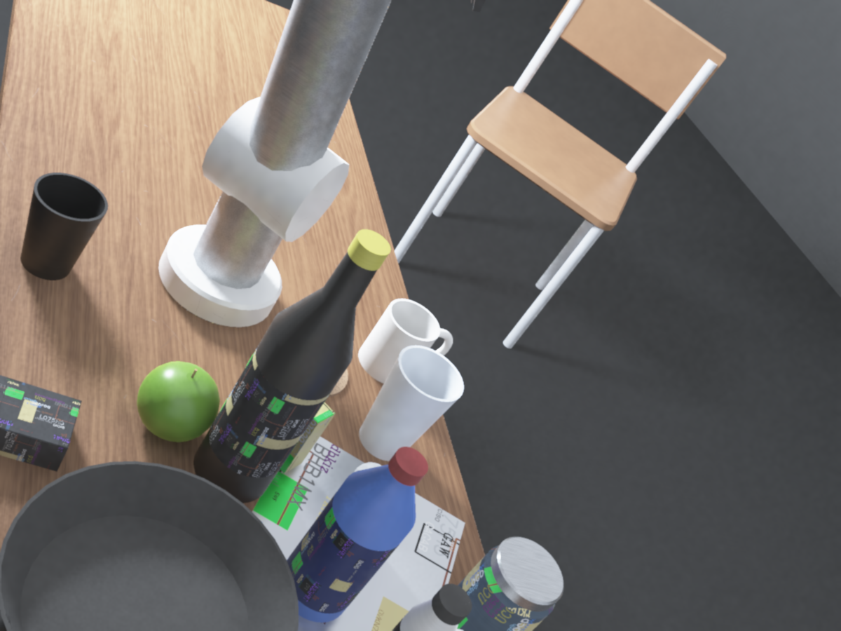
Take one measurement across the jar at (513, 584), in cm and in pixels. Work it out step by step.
True span: about 9.7 cm
Edges: (459, 584), (563, 584)
Apparent span = 563 - 459 = 104 px
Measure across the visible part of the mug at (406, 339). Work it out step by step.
True span: about 10.3 cm
Edges: (370, 375), (432, 314)
Apparent span = sqrt((432 - 370)^2 + (375 - 314)^2) = 87 px
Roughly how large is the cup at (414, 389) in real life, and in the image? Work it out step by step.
True span: about 12.8 cm
Edges: (361, 442), (446, 358)
Apparent span = sqrt((446 - 361)^2 + (442 - 358)^2) = 120 px
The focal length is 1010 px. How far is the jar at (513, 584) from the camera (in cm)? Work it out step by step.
Depth = focal length * true span / apparent span = 1010 * 9.7 / 104 = 94.2 cm
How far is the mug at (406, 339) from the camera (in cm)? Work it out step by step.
Depth = focal length * true span / apparent span = 1010 * 10.3 / 87 = 119.6 cm
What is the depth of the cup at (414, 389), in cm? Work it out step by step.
Depth = focal length * true span / apparent span = 1010 * 12.8 / 120 = 107.7 cm
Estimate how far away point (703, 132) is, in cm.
498.2
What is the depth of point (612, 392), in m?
2.820
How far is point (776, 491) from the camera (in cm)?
288.1
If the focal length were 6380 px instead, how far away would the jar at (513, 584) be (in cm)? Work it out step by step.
Depth = focal length * true span / apparent span = 6380 * 9.7 / 104 = 595.1 cm
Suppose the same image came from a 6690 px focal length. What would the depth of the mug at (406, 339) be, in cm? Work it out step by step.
Depth = focal length * true span / apparent span = 6690 * 10.3 / 87 = 792.0 cm
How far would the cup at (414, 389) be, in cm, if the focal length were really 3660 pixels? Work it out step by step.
Depth = focal length * true span / apparent span = 3660 * 12.8 / 120 = 390.4 cm
